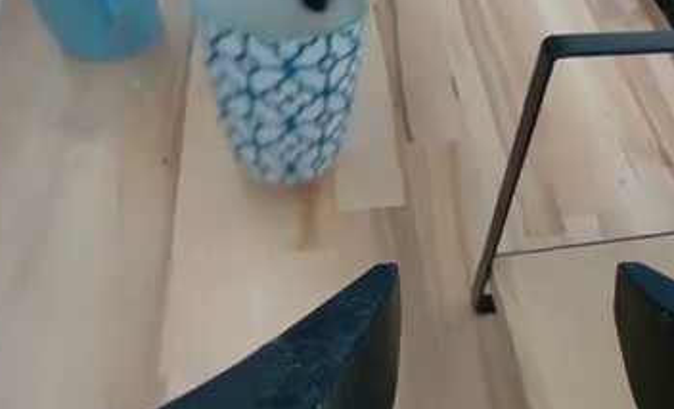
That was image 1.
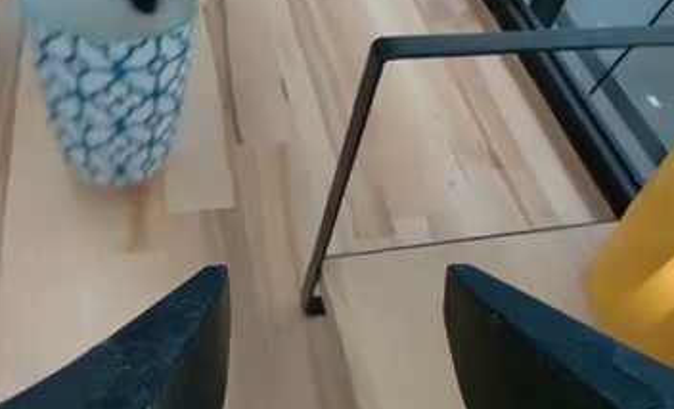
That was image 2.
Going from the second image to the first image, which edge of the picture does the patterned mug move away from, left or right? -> Left.
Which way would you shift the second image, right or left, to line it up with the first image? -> Right.
